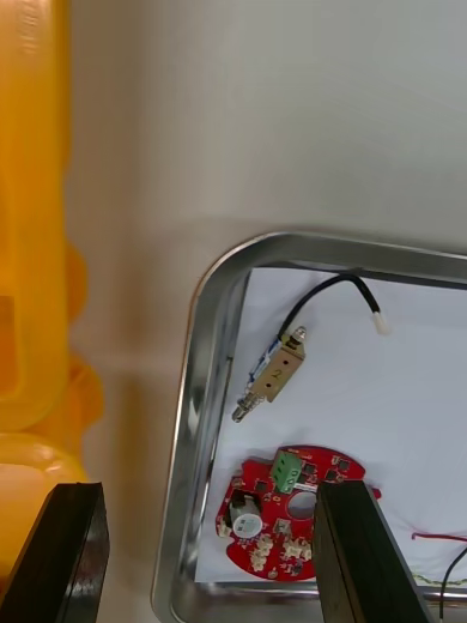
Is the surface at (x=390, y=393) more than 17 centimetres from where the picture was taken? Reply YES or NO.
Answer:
YES.
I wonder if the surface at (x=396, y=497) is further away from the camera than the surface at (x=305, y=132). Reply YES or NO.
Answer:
YES.
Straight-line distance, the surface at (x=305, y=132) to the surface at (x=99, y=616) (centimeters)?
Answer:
32.8 centimetres.
